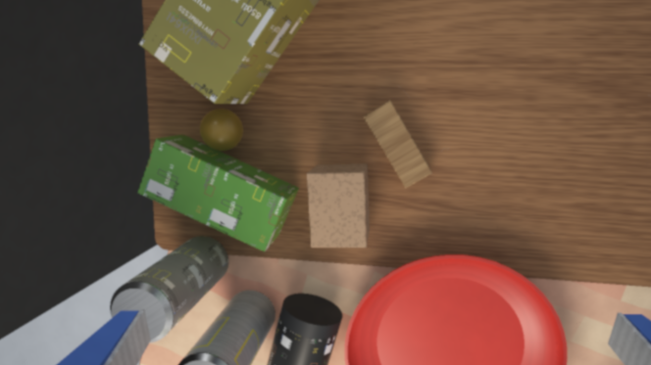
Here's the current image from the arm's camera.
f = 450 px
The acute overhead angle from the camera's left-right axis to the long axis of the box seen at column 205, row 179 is 24°.
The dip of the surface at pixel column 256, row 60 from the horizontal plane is 90°.
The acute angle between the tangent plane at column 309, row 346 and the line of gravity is 75°.
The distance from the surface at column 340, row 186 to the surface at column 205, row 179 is 122 millimeters.
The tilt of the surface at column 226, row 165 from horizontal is 89°.
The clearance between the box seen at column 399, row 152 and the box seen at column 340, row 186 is 21 millimeters.
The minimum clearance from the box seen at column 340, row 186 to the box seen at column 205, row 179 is 19 millimeters.
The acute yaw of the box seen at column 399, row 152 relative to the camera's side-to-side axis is 58°.
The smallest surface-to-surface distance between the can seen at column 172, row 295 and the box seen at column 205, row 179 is 33 millimeters.
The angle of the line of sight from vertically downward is 13°.
